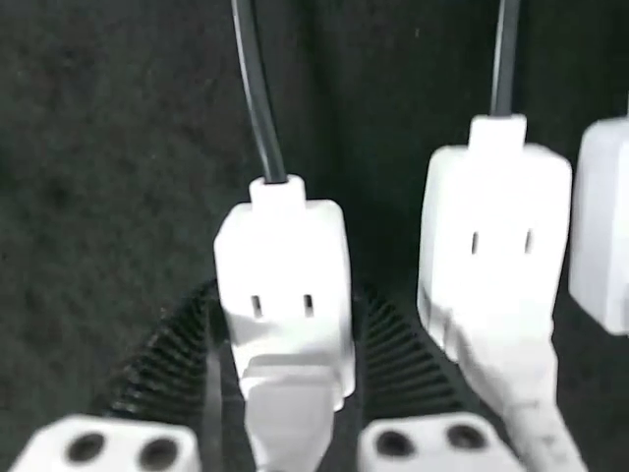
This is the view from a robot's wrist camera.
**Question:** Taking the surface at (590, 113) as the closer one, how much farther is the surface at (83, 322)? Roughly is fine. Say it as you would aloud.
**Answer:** Three centimetres.

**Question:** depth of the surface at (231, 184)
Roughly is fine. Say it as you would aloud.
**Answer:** Twelve centimetres.

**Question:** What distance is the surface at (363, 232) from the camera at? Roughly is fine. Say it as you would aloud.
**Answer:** Thirteen centimetres.

